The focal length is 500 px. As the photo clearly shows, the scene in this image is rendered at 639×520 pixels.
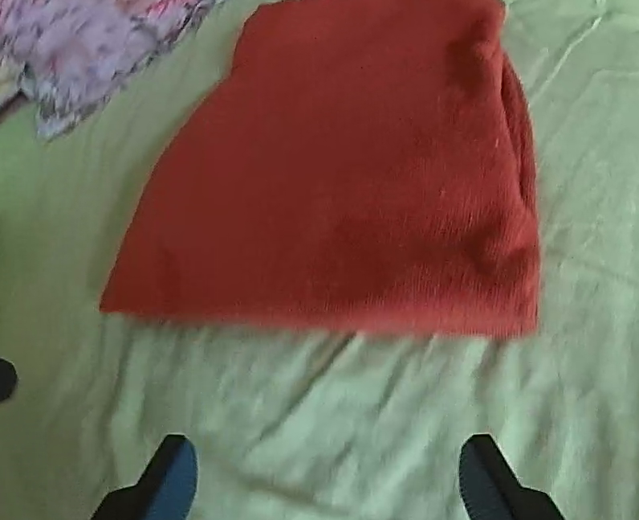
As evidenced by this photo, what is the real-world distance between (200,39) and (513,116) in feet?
1.32

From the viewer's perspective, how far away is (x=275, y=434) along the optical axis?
0.695 feet

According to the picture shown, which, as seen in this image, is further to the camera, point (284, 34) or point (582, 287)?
point (284, 34)

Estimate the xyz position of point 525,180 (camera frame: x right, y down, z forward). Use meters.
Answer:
(0.098, -0.040, 0.221)

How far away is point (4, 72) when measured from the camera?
49.6cm

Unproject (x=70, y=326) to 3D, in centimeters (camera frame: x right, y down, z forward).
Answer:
(-17.5, 4.3, 31.5)

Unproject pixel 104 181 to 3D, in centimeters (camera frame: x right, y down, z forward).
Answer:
(-19.3, -7.4, 41.5)

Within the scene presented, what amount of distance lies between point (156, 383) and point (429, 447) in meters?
0.15

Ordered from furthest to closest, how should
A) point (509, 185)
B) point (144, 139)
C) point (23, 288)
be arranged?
point (144, 139)
point (23, 288)
point (509, 185)

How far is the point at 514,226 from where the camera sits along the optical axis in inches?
7.46

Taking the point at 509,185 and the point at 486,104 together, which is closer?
the point at 509,185

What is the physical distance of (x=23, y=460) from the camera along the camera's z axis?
10.20 inches

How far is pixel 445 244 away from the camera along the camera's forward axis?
196mm

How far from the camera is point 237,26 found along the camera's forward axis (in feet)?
1.62

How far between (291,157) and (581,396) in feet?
0.61

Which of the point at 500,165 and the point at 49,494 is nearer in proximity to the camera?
the point at 500,165

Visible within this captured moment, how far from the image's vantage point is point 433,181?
0.21 m

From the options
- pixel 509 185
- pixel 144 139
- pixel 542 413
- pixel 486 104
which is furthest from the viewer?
pixel 144 139

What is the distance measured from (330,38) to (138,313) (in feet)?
0.78

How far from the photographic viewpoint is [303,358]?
0.23 metres

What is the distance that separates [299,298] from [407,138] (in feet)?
0.31

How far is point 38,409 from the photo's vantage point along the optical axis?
11.02 inches

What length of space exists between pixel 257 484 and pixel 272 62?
29.8 cm
